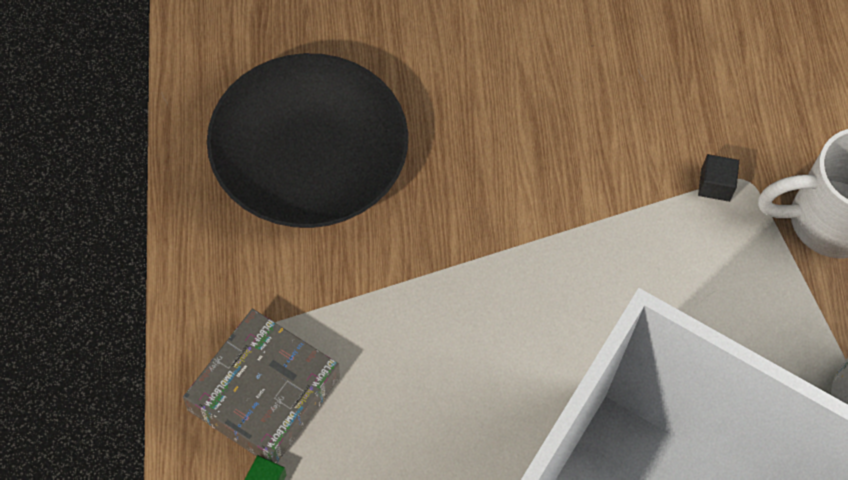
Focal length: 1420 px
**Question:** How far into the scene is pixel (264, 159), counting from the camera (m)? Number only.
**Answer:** 1.109

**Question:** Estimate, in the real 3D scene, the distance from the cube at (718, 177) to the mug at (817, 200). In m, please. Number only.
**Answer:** 0.079

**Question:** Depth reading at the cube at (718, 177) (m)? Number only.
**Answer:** 1.089

